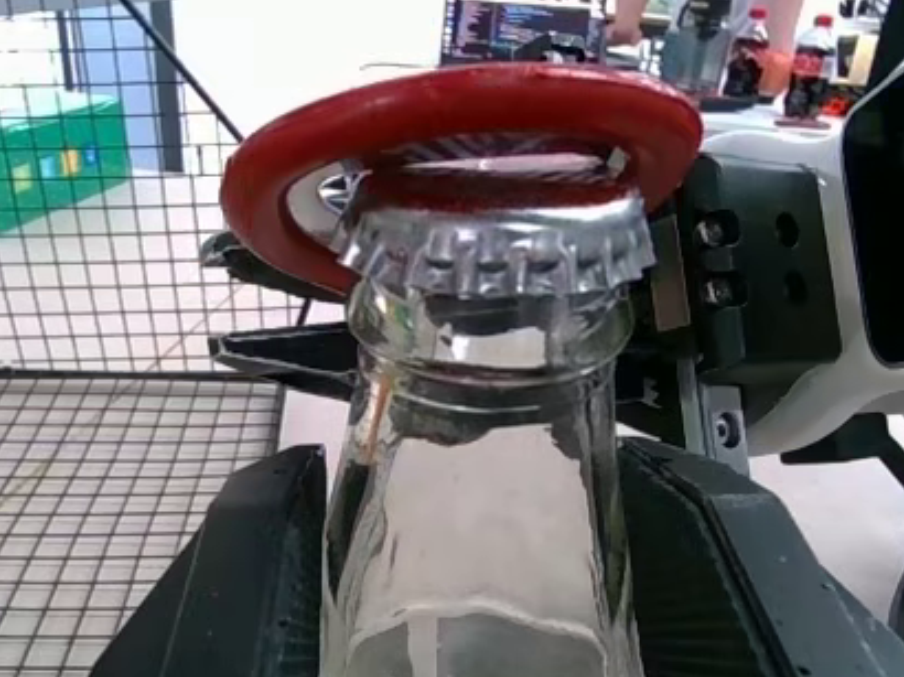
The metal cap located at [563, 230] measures 1.1 centimetres across.
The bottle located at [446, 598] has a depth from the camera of 9.3 centimetres.
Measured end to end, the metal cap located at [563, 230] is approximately 3.0 centimetres.
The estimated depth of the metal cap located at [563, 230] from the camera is 7.8 centimetres.
